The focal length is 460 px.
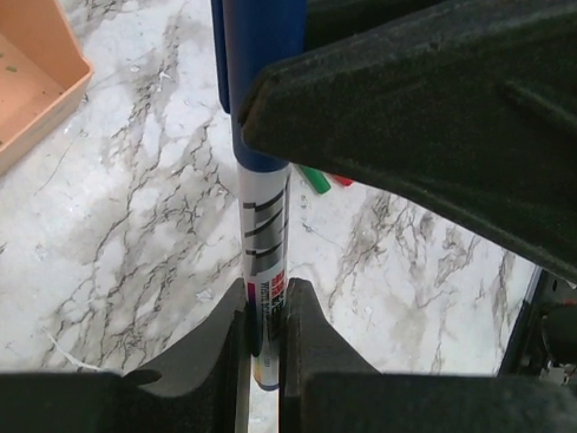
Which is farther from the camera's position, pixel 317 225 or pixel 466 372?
pixel 466 372

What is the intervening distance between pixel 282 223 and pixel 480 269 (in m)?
0.419

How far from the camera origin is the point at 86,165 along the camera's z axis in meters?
0.276

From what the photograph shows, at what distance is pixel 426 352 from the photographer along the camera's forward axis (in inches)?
15.55

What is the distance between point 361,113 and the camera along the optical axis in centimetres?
6.5

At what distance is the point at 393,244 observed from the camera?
404 millimetres

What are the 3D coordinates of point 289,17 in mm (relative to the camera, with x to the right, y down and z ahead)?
(0, -25, 60)

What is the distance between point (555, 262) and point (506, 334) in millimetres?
435

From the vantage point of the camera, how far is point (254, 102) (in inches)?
2.59

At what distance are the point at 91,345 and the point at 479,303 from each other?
0.358 meters

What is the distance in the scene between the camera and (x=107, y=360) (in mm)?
256

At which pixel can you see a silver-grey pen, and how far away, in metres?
[263, 221], 0.095 metres

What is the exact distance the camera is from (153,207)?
0.293m

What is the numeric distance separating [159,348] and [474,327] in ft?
1.007

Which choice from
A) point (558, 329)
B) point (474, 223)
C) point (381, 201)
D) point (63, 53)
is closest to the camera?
point (474, 223)

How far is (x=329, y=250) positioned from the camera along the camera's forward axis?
36.3 cm

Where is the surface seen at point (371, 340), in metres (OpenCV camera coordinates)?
(0.066, 0.099, 0.365)

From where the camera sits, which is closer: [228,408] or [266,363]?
[228,408]
